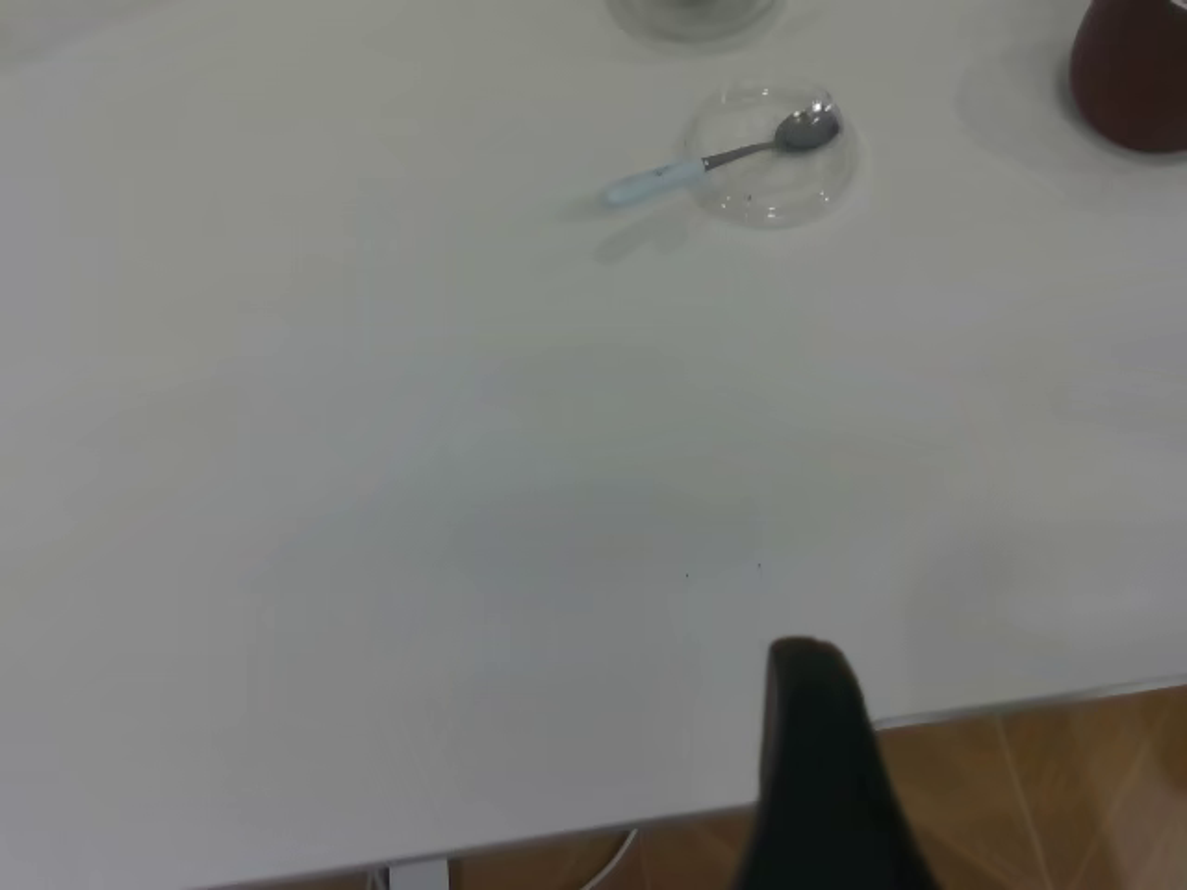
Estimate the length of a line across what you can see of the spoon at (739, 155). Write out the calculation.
Actual size ≈ 12.6 cm
Endpoints: (612, 207), (838, 116)
Size in pixels = sqrt((838 - 612)^2 + (207 - 116)^2) = 244 px
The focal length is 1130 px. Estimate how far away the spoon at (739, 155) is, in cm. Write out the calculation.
Depth = focal length * actual size / size in pixels = 1130 * 12.6 / 244 = 58.4 cm
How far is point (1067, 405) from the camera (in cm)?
51.2
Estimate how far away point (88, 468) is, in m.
0.518
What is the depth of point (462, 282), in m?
0.555
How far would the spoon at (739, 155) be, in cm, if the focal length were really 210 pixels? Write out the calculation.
Depth = focal length * actual size / size in pixels = 210 * 12.6 / 244 = 10.8 cm
